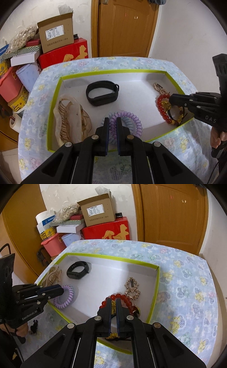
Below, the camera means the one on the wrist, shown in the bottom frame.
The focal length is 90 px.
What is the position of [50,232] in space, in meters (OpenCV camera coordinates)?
(-0.570, -0.428, 0.559)

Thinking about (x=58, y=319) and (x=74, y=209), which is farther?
(x=74, y=209)

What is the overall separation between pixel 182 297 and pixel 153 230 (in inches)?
31.38

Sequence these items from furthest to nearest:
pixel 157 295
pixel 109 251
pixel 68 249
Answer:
pixel 68 249
pixel 109 251
pixel 157 295

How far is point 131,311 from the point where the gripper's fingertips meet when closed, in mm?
29

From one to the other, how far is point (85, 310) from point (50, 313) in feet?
0.32

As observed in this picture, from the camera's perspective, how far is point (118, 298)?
0.388ft

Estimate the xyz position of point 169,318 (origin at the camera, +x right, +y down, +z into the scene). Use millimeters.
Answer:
(95, 66, 114)

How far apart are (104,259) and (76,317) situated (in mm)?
141

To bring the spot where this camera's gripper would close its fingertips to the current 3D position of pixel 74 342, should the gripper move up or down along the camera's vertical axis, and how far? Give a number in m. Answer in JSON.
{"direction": "down", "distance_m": 0.016}

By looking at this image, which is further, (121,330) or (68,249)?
(68,249)

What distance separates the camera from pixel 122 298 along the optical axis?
14.2 centimetres

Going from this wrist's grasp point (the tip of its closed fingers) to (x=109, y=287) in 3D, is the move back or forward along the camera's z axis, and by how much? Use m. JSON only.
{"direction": "forward", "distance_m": 0.046}

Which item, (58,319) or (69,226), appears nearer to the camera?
(58,319)

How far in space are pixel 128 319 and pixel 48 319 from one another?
0.19 metres

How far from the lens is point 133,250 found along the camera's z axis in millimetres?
242

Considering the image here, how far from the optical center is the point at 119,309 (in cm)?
9.3

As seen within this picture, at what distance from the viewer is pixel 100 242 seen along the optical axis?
12.33 inches

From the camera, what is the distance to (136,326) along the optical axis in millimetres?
65

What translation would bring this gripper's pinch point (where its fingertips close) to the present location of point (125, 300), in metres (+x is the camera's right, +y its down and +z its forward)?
(0.018, -0.002, 0.008)

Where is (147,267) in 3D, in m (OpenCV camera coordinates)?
(0.066, -0.022, 0.159)

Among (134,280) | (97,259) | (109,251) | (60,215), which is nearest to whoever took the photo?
(134,280)

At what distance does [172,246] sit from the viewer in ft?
2.54

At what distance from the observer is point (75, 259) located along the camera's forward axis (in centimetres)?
25.3

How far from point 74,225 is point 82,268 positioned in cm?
53.8

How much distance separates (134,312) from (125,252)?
0.578ft

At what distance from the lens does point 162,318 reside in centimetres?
11.8
